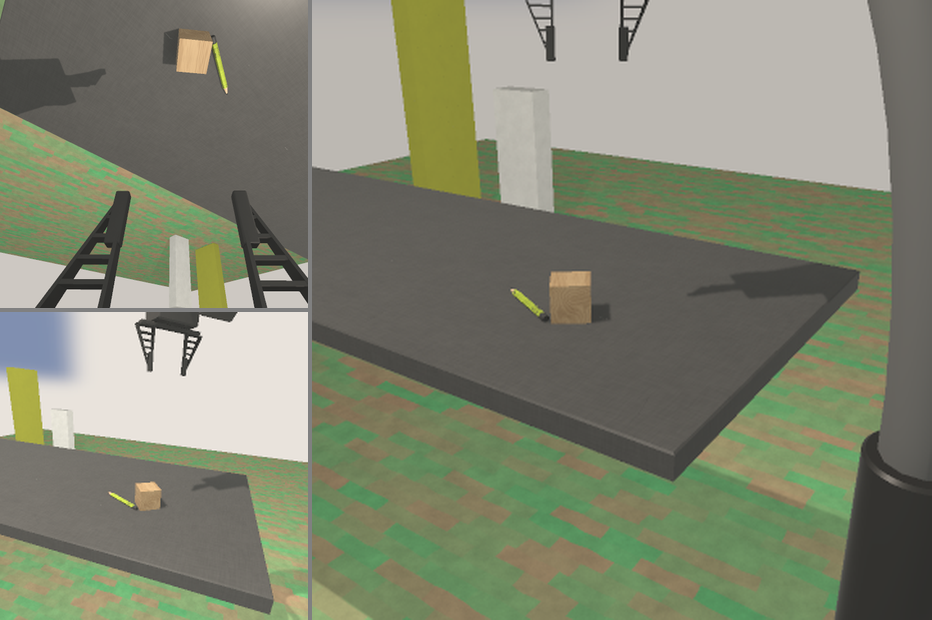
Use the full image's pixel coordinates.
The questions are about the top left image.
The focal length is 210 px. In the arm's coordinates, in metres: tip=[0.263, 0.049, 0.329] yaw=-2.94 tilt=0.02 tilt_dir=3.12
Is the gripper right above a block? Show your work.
Block: pixel (193, 51)
Going straight down, the gripper lands at: (176, 42)
Gap right in the picture ≈ 0.024 m
Gap up in the picture ≈ 0.003 m
Picture right, in the arm's axes = (cos(yaw), sin(yaw)) = (cos(-2.94), sin(-2.94)) = (-0.980, -0.200)
Picture up, in the arm's axes = (-sin(yaw), cos(yaw)) = (0.200, -0.980)
Move = gap right * picture right + gap up * picture up = 0.024 * (-0.980, -0.200) + 0.003 * (0.200, -0.980) = (-0.023, -0.008) m
Goal = tip + move = (0.263, 0.049) + (-0.023, -0.008) = (0.240, 0.041) m
Distance to move = sqrt((-0.023)^2 + (-0.008)^2) = 0.024 m
Lined up (within 0.02 m)? 0.024 >= 0.02, so no
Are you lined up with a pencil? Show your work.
Pencil: pixel (218, 63)
Going straight down, the gripper lands at: (176, 42)
Gap right in the picture ≈ 0.071 m
Gap up in the picture ≈ -0.032 m
Picture right, in the arm's axes = (cos(yaw), sin(yaw)) = (cos(-2.94), sin(-2.94)) = (-0.980, -0.200)
Picture up, in the arm's axes = (-sin(yaw), cos(yaw)) = (0.200, -0.980)
Move = gap right * picture right + gap up * picture up = 0.071 * (-0.980, -0.200) + (-0.032) * (0.200, -0.980) = (-0.076, 0.017) m
Goal = tip + move = (0.263, 0.049) + (-0.076, 0.017) = (0.187, 0.066) m
Distance to move = sqrt((-0.076)^2 + 0.017^2) = 0.078 m
Lined up (within 0.02 m)? 0.078 >= 0.02, so no
